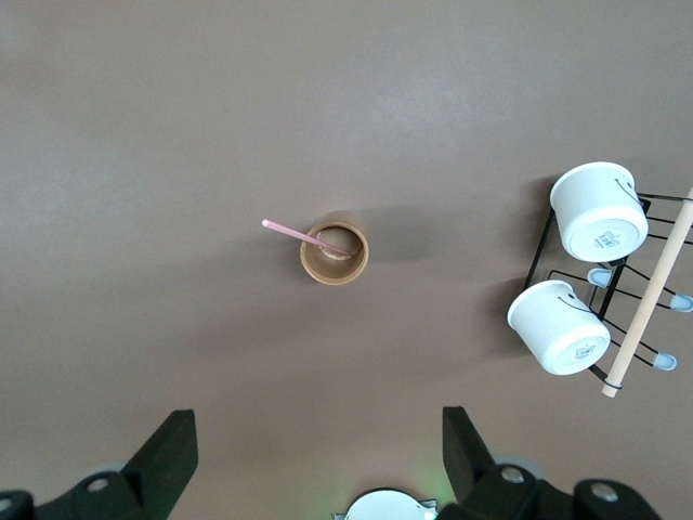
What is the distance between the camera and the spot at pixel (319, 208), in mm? Somewhere near 615 millimeters.
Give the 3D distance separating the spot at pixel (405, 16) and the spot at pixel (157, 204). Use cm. They're about 43.7 centimeters apart.
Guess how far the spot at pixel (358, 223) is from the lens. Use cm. Approximately 61.9 centimeters.
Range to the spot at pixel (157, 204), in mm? Looks like 620 millimeters.
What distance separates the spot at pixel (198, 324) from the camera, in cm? About 66.3 centimeters from the camera.
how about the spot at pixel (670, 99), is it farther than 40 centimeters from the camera Yes.
